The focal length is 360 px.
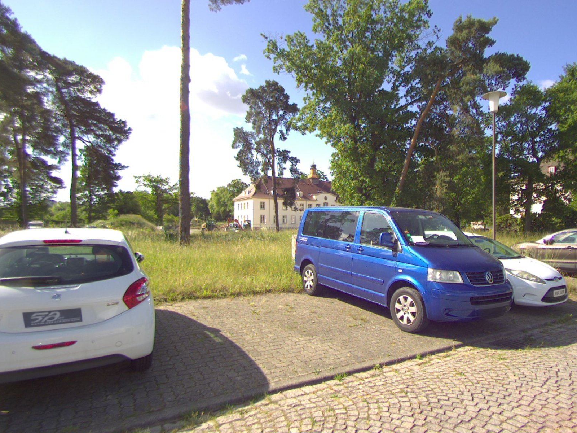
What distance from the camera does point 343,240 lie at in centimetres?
691

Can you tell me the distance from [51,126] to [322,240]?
134ft

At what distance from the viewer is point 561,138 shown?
34781 mm

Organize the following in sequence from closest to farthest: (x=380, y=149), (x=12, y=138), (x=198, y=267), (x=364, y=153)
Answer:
(x=198, y=267), (x=364, y=153), (x=380, y=149), (x=12, y=138)

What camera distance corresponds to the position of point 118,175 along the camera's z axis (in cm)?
4295

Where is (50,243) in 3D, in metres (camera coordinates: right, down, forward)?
(-2.33, 0.25, 3.66)

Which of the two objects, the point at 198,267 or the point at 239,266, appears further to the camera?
the point at 239,266

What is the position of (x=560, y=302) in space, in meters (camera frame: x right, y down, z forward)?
(5.71, 1.73, 7.07)

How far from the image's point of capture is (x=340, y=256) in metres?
6.77

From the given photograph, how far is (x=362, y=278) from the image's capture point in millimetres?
6223

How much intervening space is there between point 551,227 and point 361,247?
50051mm

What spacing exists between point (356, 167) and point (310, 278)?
1220 inches

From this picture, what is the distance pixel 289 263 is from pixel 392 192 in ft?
92.2

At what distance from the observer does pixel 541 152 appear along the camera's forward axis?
41360mm

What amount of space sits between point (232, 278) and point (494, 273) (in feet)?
17.9

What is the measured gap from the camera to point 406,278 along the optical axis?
5305mm

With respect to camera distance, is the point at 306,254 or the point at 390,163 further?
the point at 390,163

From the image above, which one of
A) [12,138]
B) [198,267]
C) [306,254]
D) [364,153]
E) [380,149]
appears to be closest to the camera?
[306,254]

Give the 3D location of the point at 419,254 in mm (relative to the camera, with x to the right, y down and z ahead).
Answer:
(1968, 542, 5207)

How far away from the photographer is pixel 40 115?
125 ft

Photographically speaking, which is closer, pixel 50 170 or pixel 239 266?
pixel 239 266

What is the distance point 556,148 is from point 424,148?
1822cm

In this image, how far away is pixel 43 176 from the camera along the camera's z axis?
4818cm
